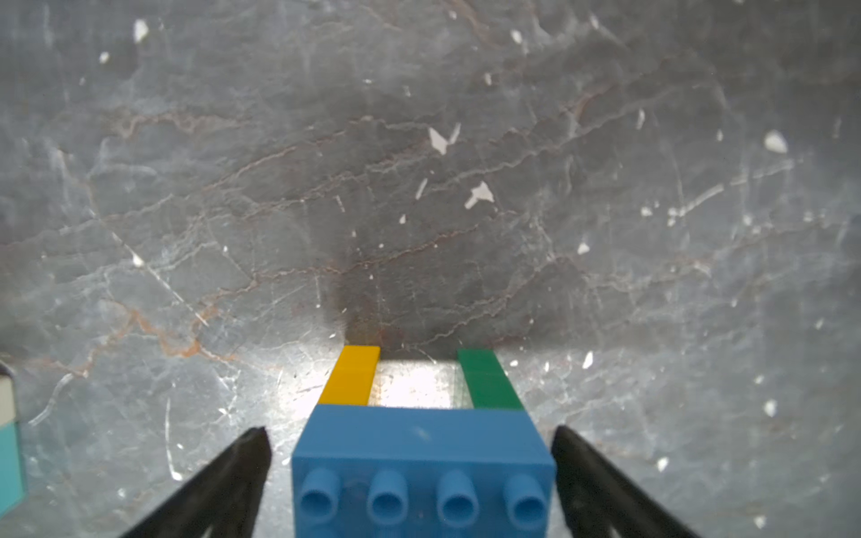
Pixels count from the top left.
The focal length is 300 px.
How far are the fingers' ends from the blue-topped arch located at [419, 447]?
About 2.3 cm.

